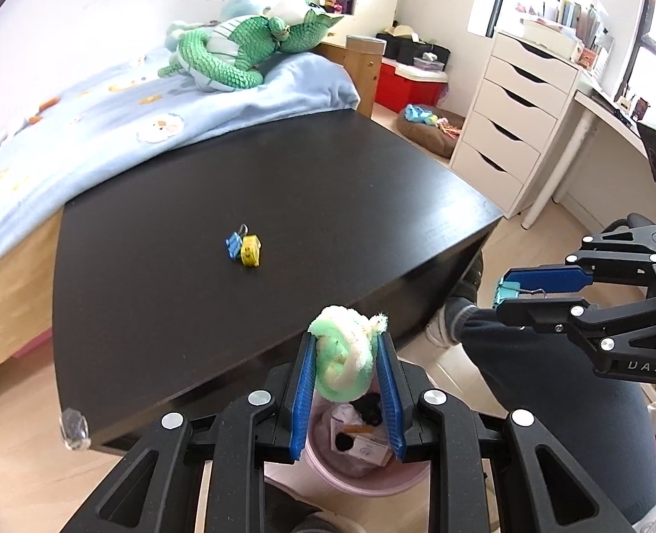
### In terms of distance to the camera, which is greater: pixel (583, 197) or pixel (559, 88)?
pixel (583, 197)

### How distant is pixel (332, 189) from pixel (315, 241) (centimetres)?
about 9.5 cm

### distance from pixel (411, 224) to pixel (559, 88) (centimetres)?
about 85.2 cm

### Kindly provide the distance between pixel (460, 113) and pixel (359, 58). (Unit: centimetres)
about 136.0 cm

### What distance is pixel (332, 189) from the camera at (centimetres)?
about 36.0 cm

